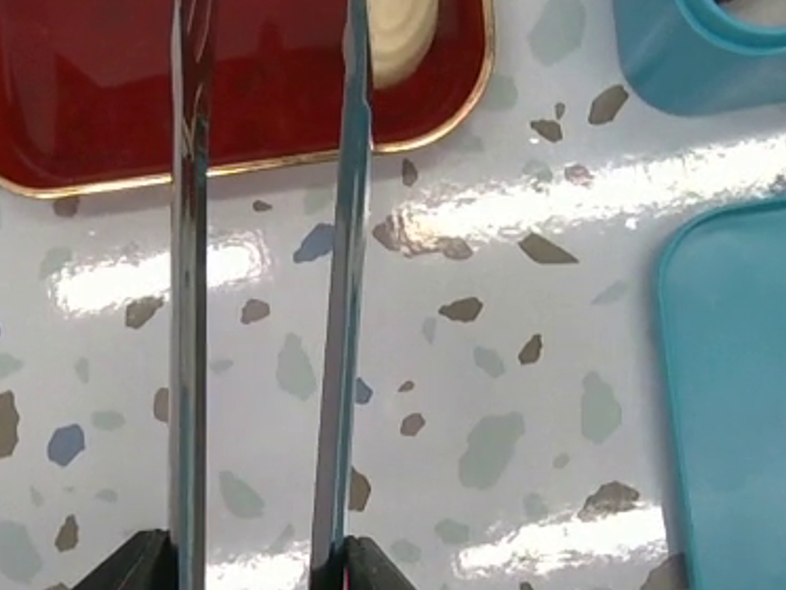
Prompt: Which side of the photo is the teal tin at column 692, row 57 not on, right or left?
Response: Left.

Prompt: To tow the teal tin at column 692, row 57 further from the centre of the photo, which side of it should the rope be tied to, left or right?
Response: Right.

